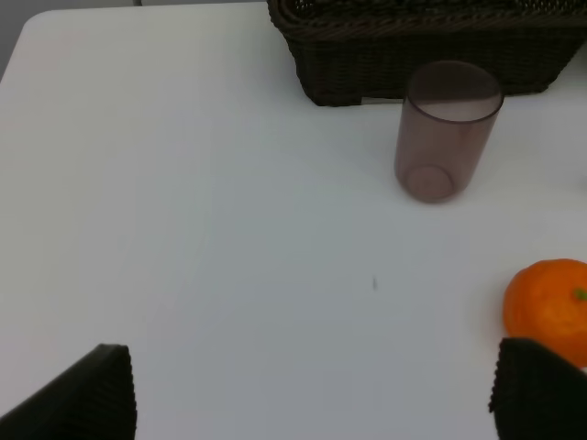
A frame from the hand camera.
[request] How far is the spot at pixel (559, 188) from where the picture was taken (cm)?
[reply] 47.8 cm
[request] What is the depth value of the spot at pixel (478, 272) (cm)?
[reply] 42.7 cm
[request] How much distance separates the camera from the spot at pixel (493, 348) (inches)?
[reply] 15.2 in
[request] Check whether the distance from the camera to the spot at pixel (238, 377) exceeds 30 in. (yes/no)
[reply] no
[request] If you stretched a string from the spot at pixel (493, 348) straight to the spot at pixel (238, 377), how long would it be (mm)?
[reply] 175 mm
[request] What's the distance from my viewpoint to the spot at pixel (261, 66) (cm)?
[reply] 59.5 cm
